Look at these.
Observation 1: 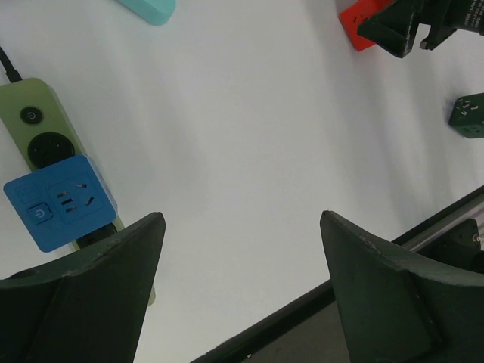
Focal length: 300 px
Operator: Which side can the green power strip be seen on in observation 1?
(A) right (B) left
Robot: B
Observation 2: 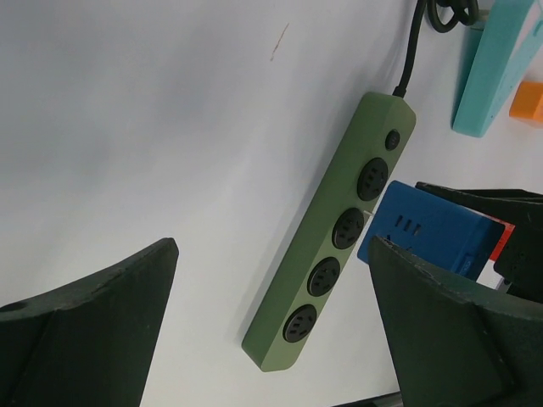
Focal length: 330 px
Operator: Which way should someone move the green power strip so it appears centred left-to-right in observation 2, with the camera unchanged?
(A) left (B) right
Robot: A
